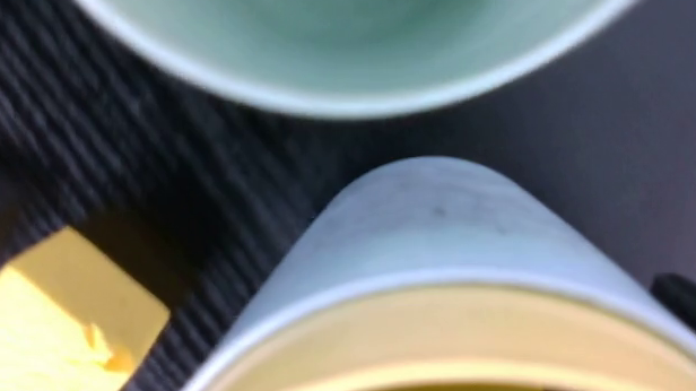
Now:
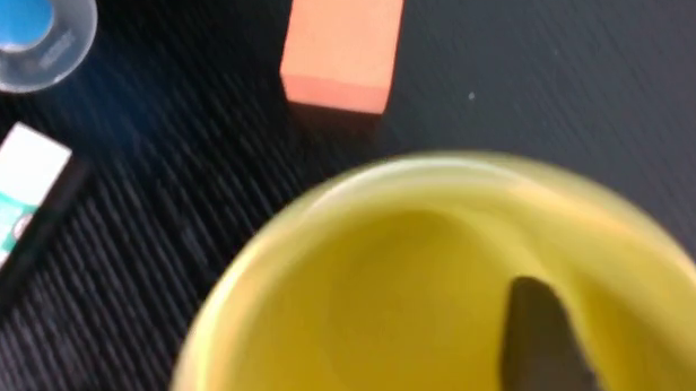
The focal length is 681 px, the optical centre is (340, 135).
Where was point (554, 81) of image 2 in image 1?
out of view
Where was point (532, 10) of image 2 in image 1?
out of view
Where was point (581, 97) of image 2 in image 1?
out of view
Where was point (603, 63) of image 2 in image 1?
out of view
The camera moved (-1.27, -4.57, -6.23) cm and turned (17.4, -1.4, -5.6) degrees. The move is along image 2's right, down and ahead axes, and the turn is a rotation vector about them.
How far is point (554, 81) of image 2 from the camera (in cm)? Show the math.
Match in image 1: out of view, so can't triangulate
Depth by eye: about 26.9 cm
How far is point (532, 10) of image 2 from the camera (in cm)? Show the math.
Match in image 1: out of view, so can't triangulate
Depth by eye: about 27.6 cm
